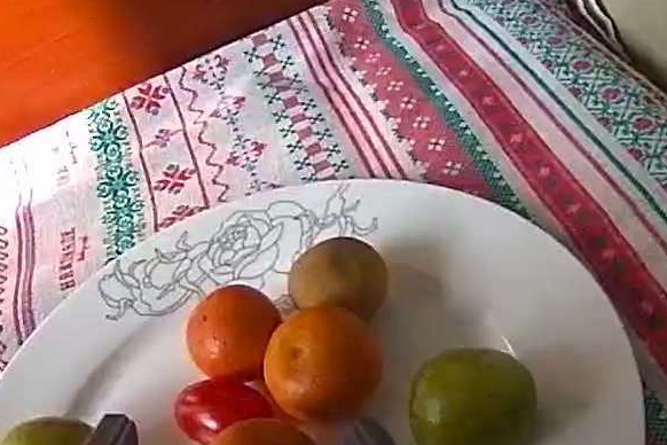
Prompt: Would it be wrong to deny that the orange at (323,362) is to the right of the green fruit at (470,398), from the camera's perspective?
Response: No.

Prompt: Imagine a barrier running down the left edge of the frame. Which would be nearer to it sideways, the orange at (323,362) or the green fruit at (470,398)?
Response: The orange.

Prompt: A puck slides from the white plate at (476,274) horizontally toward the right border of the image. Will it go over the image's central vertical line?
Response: No.

